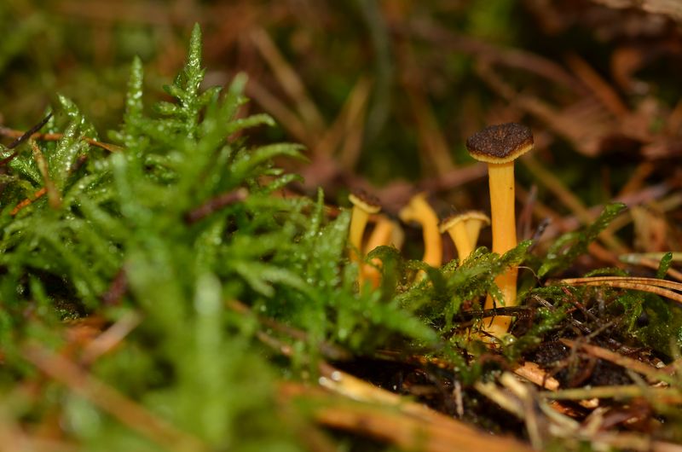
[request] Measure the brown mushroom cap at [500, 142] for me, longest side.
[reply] 13 millimeters
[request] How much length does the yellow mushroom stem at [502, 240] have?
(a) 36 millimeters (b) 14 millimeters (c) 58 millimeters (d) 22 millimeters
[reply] a
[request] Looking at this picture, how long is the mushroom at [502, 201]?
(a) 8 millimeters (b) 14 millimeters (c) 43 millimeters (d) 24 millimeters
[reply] c
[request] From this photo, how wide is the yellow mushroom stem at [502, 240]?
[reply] 5 millimeters
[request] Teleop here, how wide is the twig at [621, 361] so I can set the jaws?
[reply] 2 millimeters
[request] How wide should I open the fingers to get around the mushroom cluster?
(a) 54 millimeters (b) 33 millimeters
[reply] b
